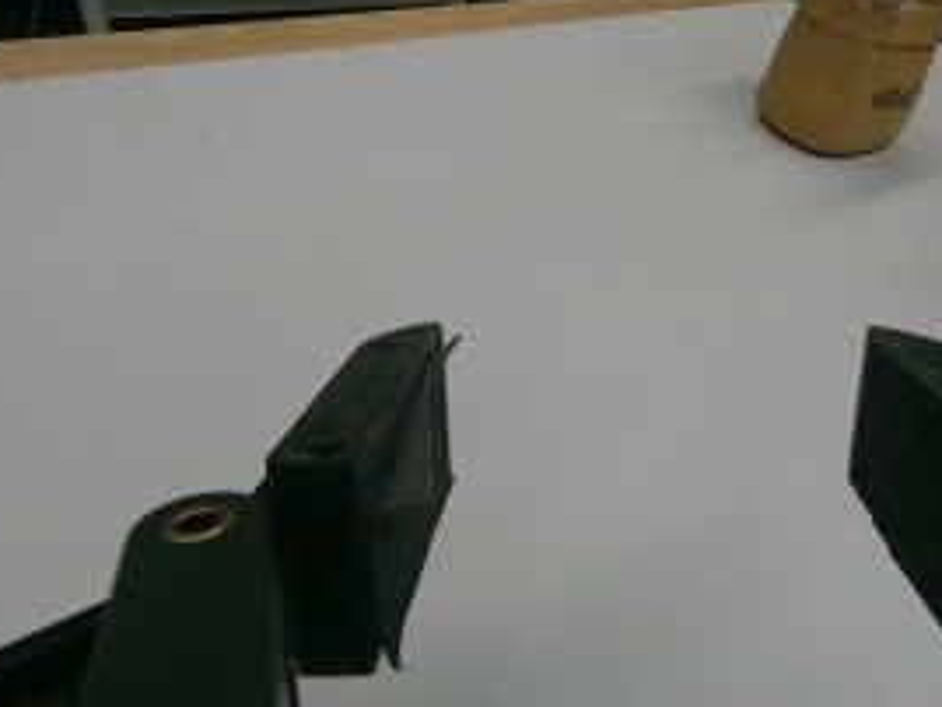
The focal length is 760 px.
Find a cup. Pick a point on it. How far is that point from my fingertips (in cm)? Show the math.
Where the fingertips would meet: at (643, 397), depth ~ 11.4 cm
Cup: at (852, 57), depth ~ 36.5 cm
Ahead = object depth - fingertip depth = 36.5 - 11.4 = 25.1 cm
Right of the fingertips ~ 12.2 cm
Down from the fingertips ~ -14.7 cm
Distance = sqrt(ahead**2 + right**2 + down**2) = sqrt(25.1**2 + 12.2**2 + (-14.7)**2) = 31.5 cm
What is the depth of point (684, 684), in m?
0.176
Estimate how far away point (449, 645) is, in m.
0.174
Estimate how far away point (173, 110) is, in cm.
33.7
